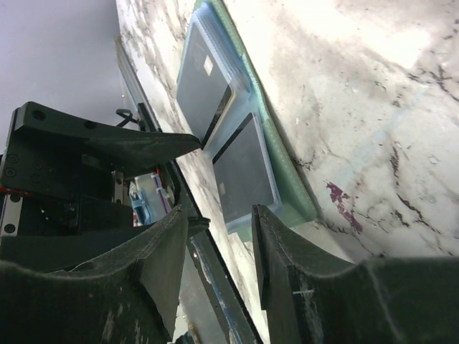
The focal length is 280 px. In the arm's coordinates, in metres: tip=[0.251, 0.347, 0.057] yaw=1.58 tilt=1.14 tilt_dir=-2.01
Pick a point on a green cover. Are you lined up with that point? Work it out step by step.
Green cover: at (298, 209)
Spot straight below the gripper: (264, 197)
Offset right in the picture ≈ 0.018 m
Offset up in the picture ≈ 0.000 m
Picture right, in the arm's axes = (cos(yaw), sin(yaw)) = (cos(1.58), sin(1.58)) = (-0.009, 1.000)
Picture up, in the arm's axes = (-sin(yaw), cos(yaw)) = (-1.000, -0.009)
Move = offset right × picture right + offset up × picture up = 0.018 × (-0.009, 1.000) + 0.000 × (-1.000, -0.009) = (0.000, 0.018) m
Target = tip + move = (0.251, 0.347) + (0.000, 0.018) = (0.251, 0.365) m
Distance to move = √(0.000² + 0.018²) = 0.018 m
Lined up (within 0.02 m)? 0.018 < 0.02, so yes
